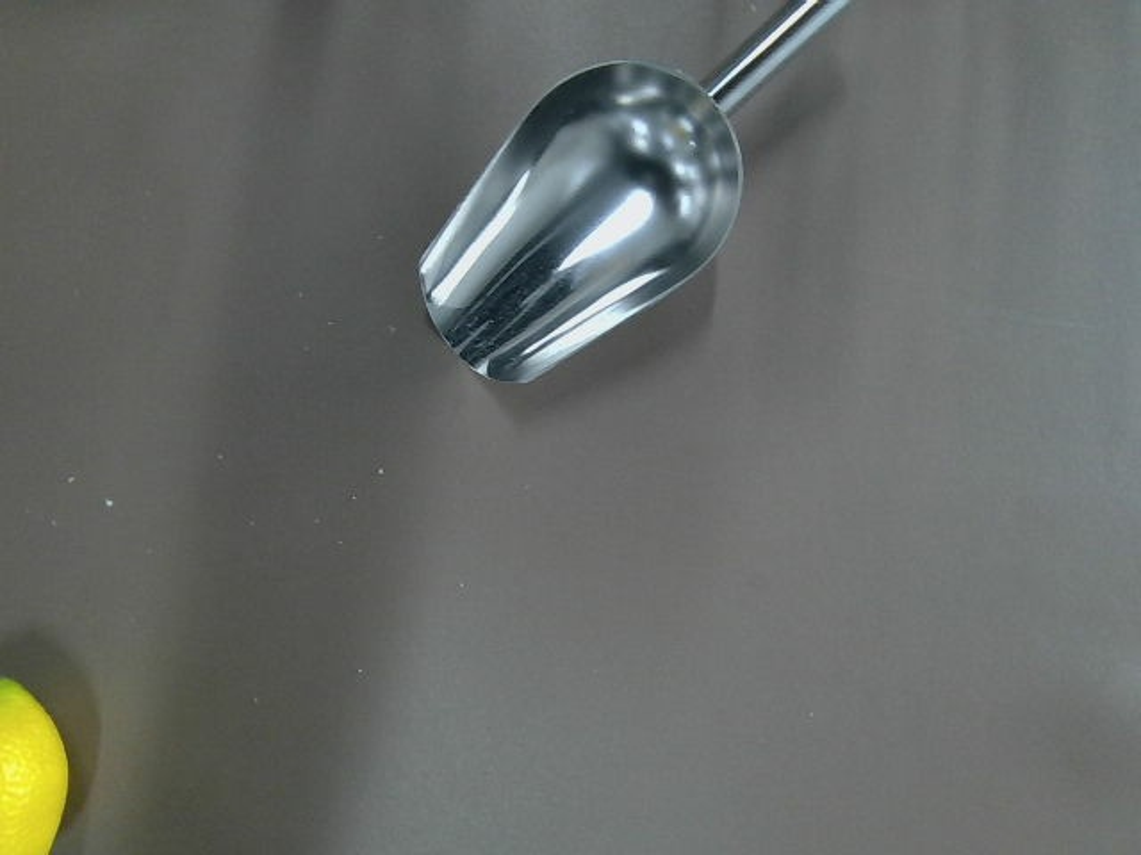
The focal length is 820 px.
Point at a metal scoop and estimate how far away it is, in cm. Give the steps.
Pixel: (608, 196)
Edges: (548, 95), (725, 236)
Apparent size = √((725 - 548)² + (236 - 95)²) = 226 px
Actual size ≈ 9.2 cm
Depth = focal length × actual size / apparent size = 820 × 9.2 / 226 = 33.4 cm
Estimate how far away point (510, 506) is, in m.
0.363
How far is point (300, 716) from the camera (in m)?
0.355
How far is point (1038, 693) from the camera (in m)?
0.366
